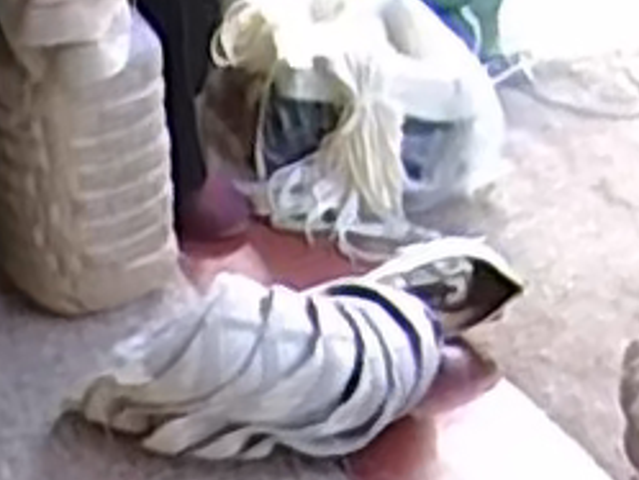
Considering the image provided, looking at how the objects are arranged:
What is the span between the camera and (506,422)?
1505mm

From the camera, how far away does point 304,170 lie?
1833 millimetres

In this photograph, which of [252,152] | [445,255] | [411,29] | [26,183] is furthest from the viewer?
[411,29]

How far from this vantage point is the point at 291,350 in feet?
4.432

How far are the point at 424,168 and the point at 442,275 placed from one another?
194 millimetres

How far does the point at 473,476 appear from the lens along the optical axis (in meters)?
1.427

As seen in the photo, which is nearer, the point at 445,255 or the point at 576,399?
the point at 576,399

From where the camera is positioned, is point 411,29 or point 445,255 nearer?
point 445,255

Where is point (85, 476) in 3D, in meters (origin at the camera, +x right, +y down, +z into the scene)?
(-0.211, 0.214, 1.375)

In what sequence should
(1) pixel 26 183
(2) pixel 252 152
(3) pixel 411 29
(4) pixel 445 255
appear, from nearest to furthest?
(1) pixel 26 183, (4) pixel 445 255, (2) pixel 252 152, (3) pixel 411 29

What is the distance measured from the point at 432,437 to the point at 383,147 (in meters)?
0.474

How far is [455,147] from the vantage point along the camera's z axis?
187.4 centimetres

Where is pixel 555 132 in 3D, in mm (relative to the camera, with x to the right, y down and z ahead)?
(347, -159, 2279)

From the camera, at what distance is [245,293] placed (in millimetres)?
1374

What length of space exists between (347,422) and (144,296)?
0.380m

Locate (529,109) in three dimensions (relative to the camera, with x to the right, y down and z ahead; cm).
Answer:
(31.9, -20.0, 235.1)

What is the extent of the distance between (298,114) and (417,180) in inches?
6.69

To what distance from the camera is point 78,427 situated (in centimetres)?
143.3

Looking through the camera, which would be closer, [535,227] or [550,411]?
[550,411]

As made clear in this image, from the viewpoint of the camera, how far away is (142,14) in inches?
60.63

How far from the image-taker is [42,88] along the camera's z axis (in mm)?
1466

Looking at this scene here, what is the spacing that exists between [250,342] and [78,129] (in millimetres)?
312

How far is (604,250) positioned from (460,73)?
284 mm
